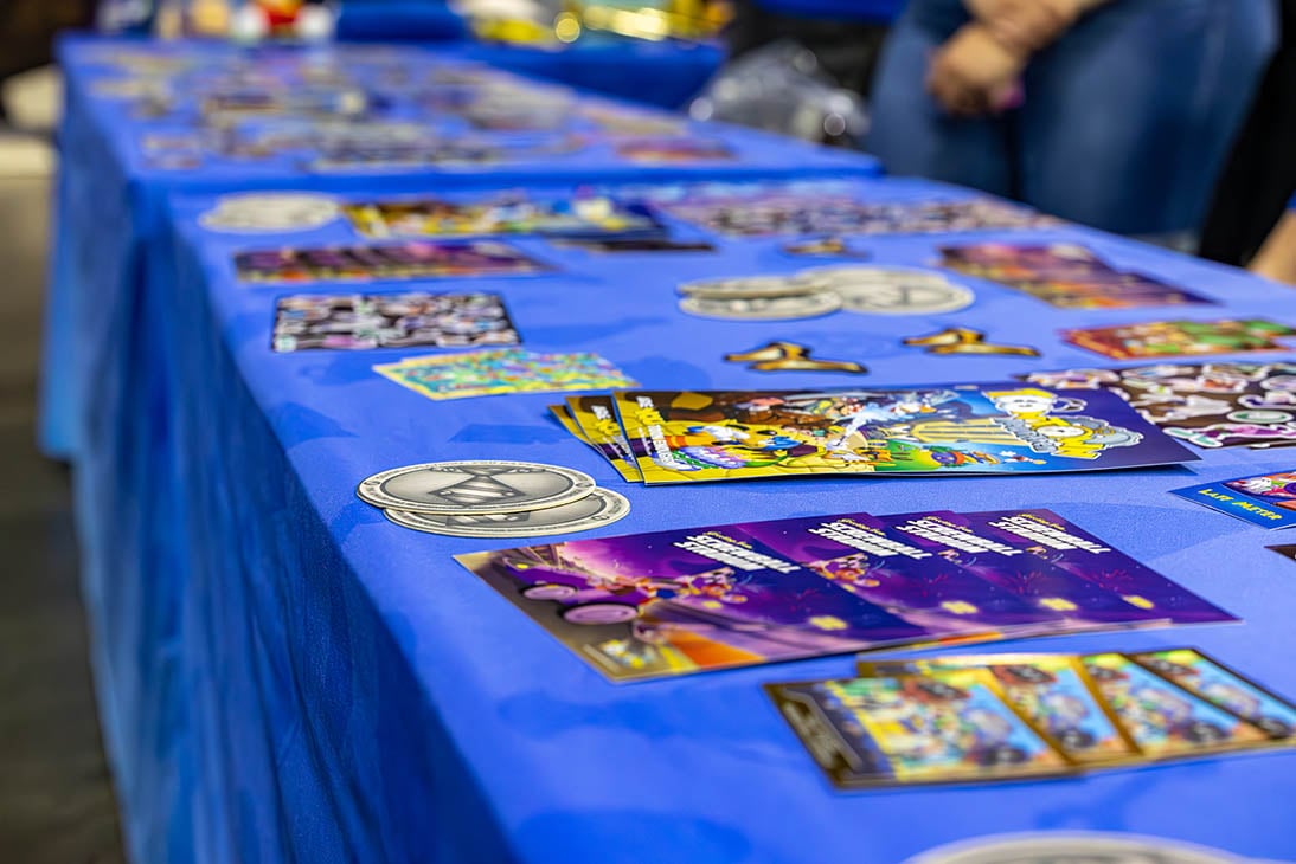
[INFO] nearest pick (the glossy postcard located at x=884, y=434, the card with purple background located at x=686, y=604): the card with purple background
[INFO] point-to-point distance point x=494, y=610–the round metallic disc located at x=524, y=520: 67 mm
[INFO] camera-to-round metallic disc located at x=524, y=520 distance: 719 mm
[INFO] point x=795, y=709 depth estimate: 608 mm
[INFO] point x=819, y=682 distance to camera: 621 mm
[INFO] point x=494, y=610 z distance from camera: 657 mm
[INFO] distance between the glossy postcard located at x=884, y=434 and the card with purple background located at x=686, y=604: 175 mm
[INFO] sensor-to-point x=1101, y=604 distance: 664 mm
